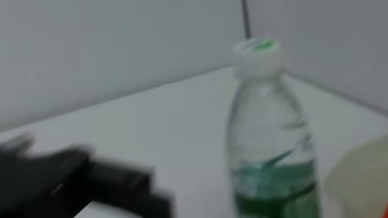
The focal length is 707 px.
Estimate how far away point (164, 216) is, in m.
0.399
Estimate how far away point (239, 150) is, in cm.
46.1
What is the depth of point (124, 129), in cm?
81.2
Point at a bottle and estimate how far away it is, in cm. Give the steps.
Location: (273, 184)
Endpoints: (230, 172), (315, 164)
Apparent span = sqrt((315 - 230)^2 + (172 - 164)^2) = 85 px
Real span ≈ 5.6 cm
Depth = focal length * real span / apparent span = 707 * 5.6 / 85 = 46.6 cm
